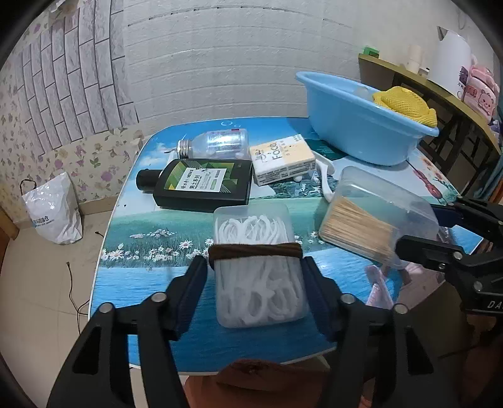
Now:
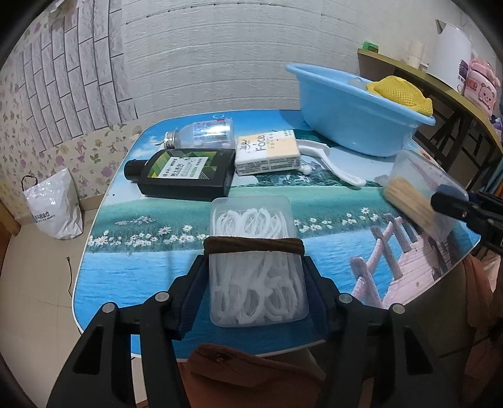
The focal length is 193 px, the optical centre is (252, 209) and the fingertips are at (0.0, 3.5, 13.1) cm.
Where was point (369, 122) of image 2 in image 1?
[376, 134]
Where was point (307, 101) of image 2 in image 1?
[315, 110]
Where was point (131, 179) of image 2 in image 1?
[143, 190]
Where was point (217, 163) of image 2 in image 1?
[237, 175]
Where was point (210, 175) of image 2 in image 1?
[231, 188]
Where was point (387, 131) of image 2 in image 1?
[392, 141]
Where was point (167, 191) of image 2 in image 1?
[185, 203]
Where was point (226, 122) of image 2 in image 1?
[241, 132]
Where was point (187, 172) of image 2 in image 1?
[206, 184]
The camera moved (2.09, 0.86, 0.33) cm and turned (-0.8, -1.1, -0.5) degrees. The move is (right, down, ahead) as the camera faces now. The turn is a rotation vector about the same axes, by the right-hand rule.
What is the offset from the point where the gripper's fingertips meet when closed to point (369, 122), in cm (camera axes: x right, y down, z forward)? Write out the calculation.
Match in image 1: (376, 134)
Lens distortion: too large to triangulate
Estimated depth ≈ 18.3 cm
Right of the camera ≈ 14.0 cm
Down from the camera ≈ -10.4 cm
Offset = (right, down, depth) - fingertips = (14.0, -10.4, 18.3) - (0.0, 3.5, 13.1) = (14.0, -13.9, 5.2) cm
Would the fingertips close on that exact spot? no
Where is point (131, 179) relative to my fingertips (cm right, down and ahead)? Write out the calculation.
Match in image 1: (143, 190)
Lens distortion: too large to triangulate
Estimated depth ≈ 18.1 cm
Right of the camera ≈ -13.4 cm
Down from the camera ≈ -3.3 cm
Offset = (right, down, depth) - fingertips = (-13.4, -3.3, 18.1) - (0.0, 3.5, 13.1) = (-13.4, -6.8, 5.0) cm
Would the fingertips close on that exact spot? no
